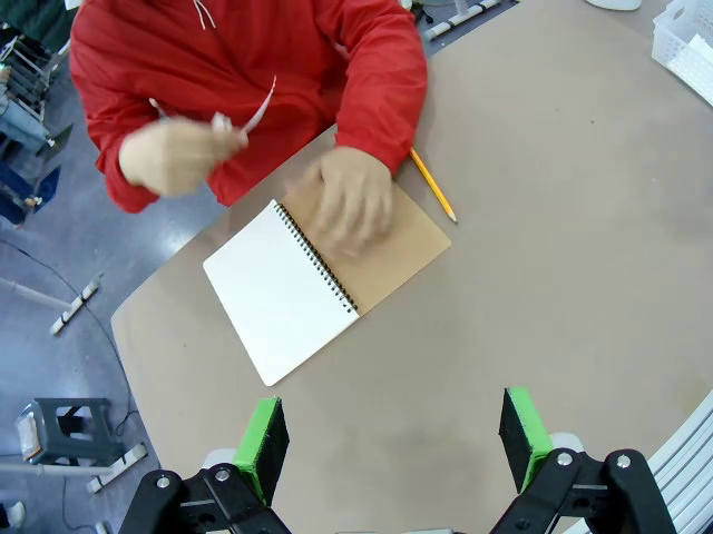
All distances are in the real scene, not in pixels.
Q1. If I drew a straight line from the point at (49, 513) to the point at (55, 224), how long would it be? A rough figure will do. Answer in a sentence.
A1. The distance is about 1920 mm.

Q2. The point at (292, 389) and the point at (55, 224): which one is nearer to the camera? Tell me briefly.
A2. The point at (292, 389), it seems.

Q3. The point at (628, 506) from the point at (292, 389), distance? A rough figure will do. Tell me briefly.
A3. Around 427 mm.

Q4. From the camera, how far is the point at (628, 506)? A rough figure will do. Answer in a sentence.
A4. I'd estimate 66 mm.

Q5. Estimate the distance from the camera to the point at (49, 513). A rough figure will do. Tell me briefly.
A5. Roughly 1568 mm from the viewpoint.

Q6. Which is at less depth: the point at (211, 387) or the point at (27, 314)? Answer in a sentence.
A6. The nearer one is the point at (211, 387).

